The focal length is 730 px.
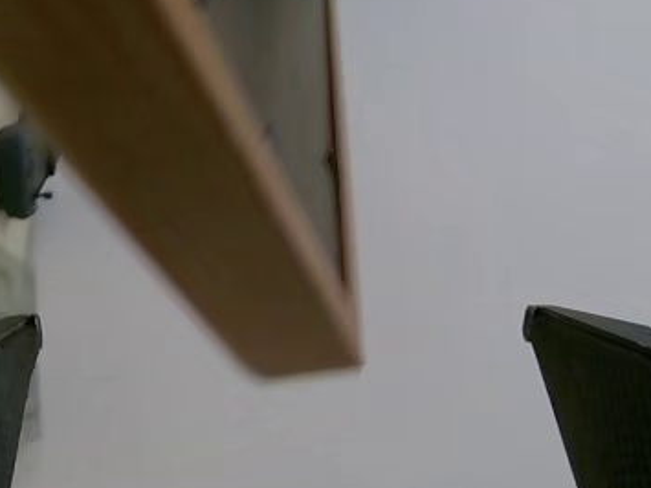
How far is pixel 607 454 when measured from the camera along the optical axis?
0.088m

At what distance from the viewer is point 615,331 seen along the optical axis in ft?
0.298

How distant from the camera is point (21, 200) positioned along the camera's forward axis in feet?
1.984

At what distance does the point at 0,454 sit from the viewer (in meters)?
0.081

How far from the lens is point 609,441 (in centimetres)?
8.8

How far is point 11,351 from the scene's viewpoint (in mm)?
87

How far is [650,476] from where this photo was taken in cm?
8.0

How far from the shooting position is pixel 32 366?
0.095 meters

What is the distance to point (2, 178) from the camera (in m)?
0.594
